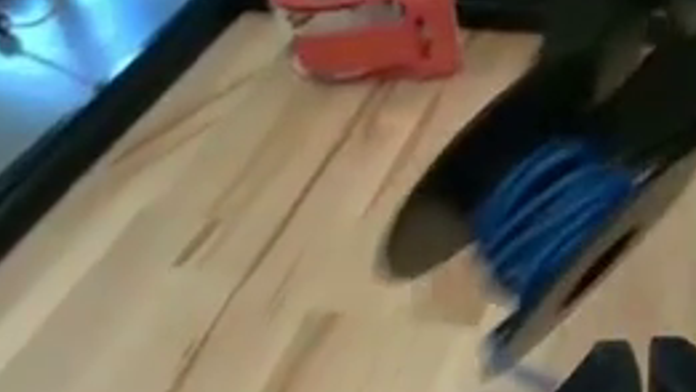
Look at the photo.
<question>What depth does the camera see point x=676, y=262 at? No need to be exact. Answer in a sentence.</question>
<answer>Point x=676, y=262 has a depth from the camera of 16 in.</answer>
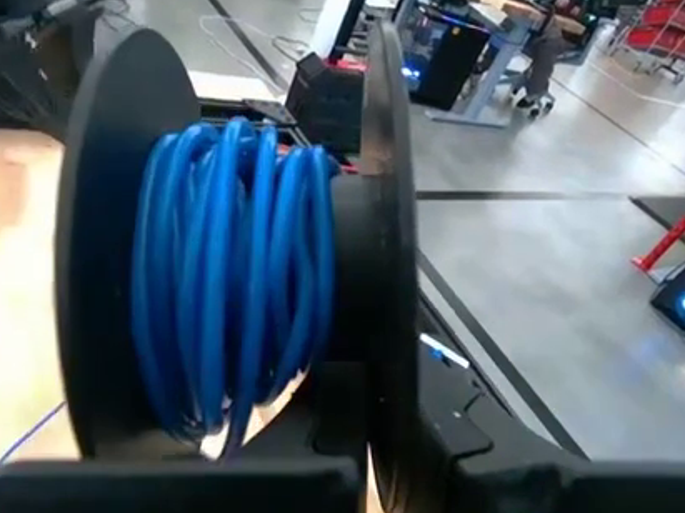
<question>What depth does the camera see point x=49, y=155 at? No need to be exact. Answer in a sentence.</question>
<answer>Point x=49, y=155 has a depth from the camera of 21 in.</answer>
